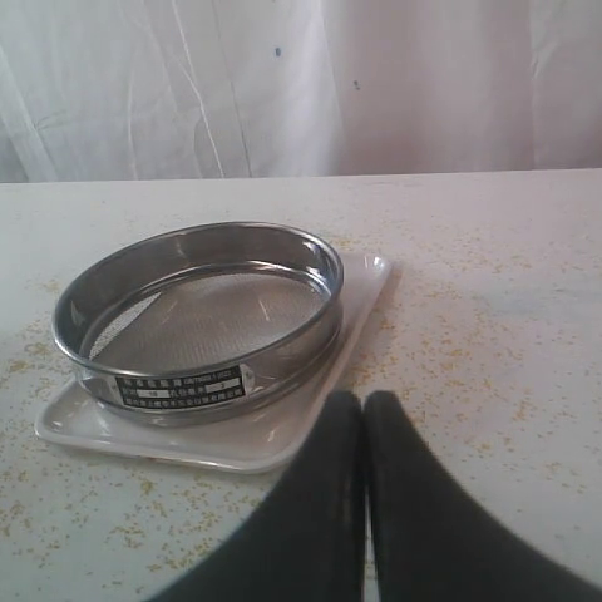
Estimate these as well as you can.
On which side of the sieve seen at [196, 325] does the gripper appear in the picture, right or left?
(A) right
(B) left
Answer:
A
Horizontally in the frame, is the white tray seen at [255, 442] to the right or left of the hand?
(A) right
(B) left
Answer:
B
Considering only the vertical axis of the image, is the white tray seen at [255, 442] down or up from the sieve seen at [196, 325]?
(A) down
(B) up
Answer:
A
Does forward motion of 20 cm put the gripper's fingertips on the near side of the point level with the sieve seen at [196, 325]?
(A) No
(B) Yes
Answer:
B
